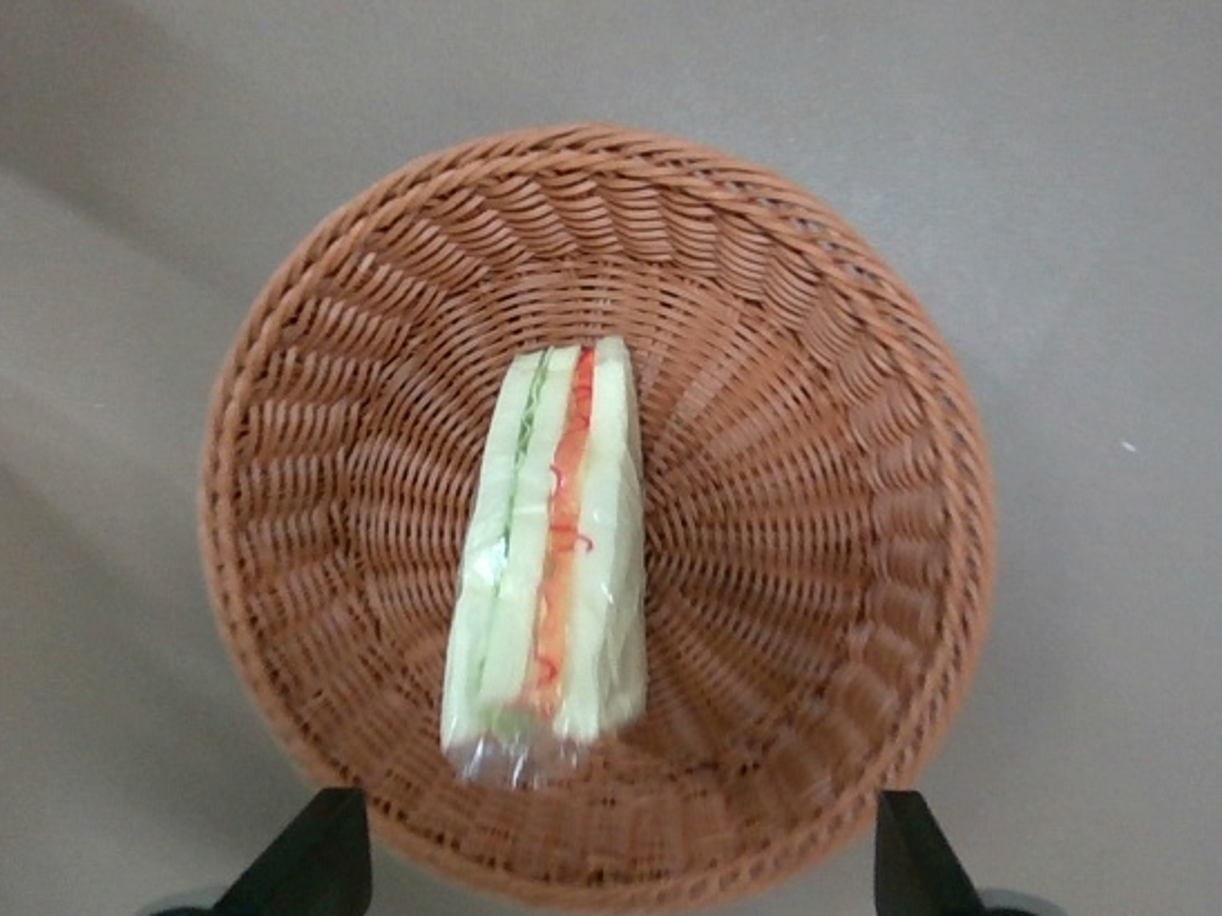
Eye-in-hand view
closer to viewer the sandwich near <552, 564> vs the basket near <867, 403> = The sandwich.
object width the basket near <867, 403> = 28.8cm.
